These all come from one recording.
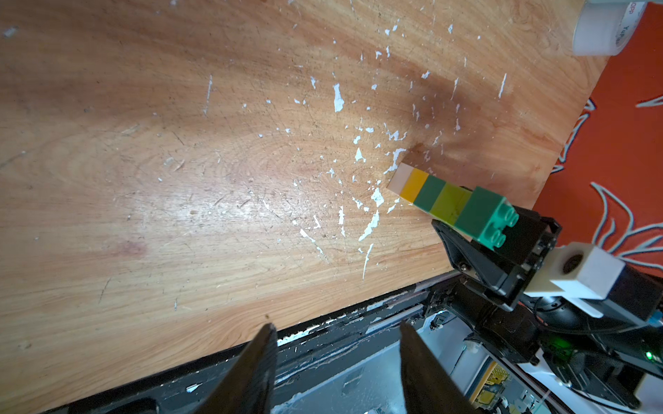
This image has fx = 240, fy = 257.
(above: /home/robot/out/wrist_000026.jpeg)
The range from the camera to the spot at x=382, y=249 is 30.4cm.
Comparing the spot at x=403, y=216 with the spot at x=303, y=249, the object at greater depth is the spot at x=403, y=216.
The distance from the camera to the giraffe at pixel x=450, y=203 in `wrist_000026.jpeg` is 20.8cm.
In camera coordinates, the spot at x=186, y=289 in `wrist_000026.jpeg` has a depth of 18.6cm.
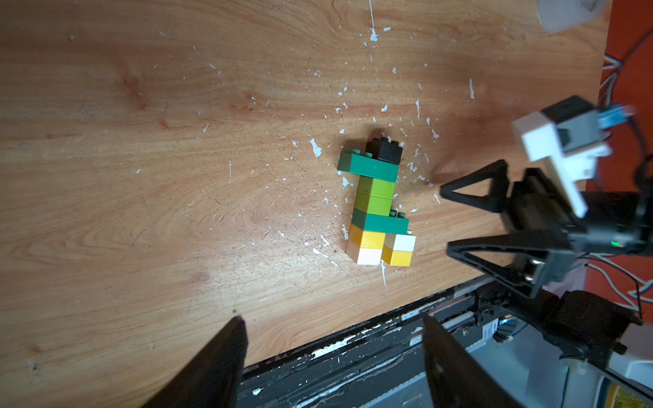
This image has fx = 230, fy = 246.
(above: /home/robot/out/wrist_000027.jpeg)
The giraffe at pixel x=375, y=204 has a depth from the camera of 26.9cm.
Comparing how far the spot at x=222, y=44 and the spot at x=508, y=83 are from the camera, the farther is the spot at x=508, y=83.
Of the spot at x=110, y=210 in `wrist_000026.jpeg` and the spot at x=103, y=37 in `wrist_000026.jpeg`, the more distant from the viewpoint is the spot at x=110, y=210 in `wrist_000026.jpeg`.
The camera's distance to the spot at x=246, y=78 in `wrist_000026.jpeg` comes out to 15.0cm.
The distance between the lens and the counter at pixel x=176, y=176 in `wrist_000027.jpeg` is 21.4cm.
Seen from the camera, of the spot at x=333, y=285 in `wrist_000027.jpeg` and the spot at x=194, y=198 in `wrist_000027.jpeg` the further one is the spot at x=333, y=285 in `wrist_000027.jpeg`.
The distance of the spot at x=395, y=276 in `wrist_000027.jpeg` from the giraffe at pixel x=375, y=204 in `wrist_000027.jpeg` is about 12.5cm.
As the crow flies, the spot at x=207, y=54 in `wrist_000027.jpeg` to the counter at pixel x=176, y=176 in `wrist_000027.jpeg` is 10.8cm.
